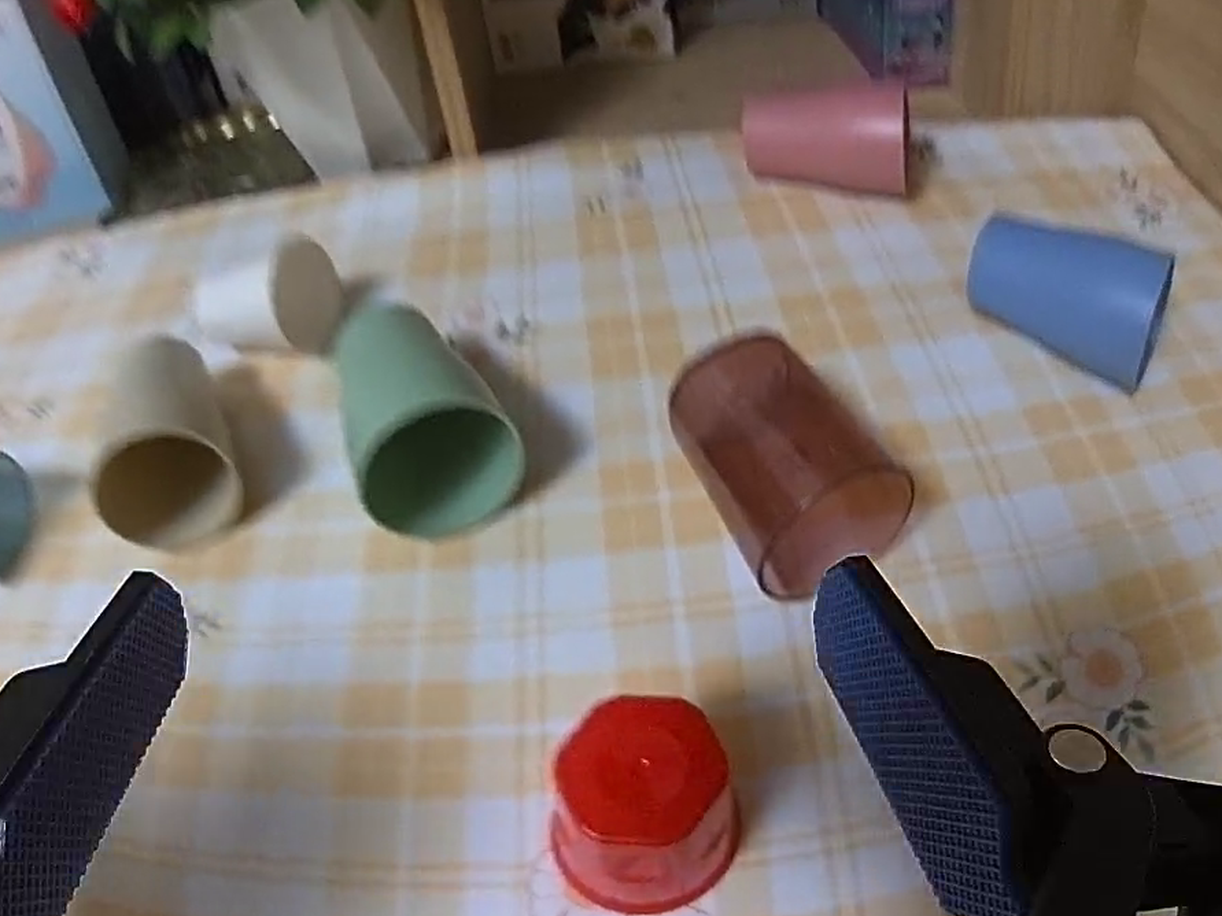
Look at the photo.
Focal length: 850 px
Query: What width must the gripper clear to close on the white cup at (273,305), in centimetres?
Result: approximately 5.4 centimetres
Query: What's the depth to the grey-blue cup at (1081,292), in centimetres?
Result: approximately 33.8 centimetres
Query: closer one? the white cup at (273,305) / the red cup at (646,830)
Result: the red cup
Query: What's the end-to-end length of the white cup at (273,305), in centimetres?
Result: approximately 8.7 centimetres
